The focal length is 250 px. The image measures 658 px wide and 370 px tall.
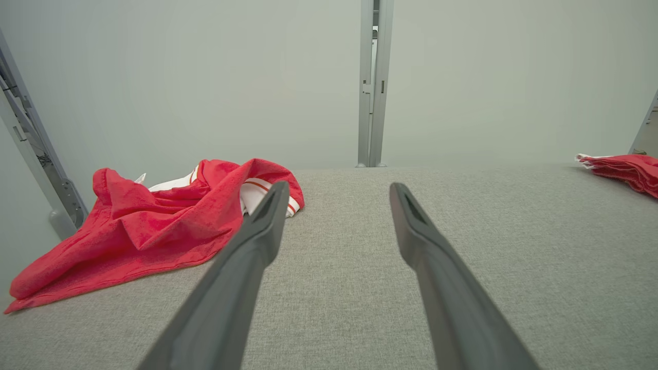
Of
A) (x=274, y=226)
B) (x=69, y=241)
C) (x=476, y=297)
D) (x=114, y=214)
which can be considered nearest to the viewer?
(x=476, y=297)

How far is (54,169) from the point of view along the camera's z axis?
2.616 feet

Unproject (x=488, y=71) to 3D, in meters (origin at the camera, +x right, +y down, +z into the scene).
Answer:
(0.468, -0.312, 0.724)

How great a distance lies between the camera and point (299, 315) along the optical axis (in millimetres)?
227

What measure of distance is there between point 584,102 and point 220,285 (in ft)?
3.772

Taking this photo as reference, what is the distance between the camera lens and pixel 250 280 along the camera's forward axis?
0.224ft

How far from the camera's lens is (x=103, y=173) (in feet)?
1.189

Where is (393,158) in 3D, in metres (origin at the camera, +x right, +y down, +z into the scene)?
(0.214, -0.064, 0.839)

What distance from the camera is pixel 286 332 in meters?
0.214

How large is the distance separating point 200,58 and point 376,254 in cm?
70.4

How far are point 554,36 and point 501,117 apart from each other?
0.257 m

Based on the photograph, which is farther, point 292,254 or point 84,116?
point 84,116

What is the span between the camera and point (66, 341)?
0.207 metres

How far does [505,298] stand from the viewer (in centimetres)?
23.3

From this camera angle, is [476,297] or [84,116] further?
[84,116]

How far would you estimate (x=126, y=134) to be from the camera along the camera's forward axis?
0.762 meters

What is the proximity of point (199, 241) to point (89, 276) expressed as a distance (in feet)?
0.413

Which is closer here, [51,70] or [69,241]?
[69,241]

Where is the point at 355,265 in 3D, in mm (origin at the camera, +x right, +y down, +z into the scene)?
(29, 96, 272)

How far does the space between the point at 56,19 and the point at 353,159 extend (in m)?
0.913

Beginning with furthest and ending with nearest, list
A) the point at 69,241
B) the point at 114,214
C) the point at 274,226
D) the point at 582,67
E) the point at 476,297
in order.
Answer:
the point at 582,67 > the point at 114,214 > the point at 69,241 > the point at 274,226 > the point at 476,297

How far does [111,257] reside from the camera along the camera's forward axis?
0.280m

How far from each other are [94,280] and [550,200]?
0.612 metres
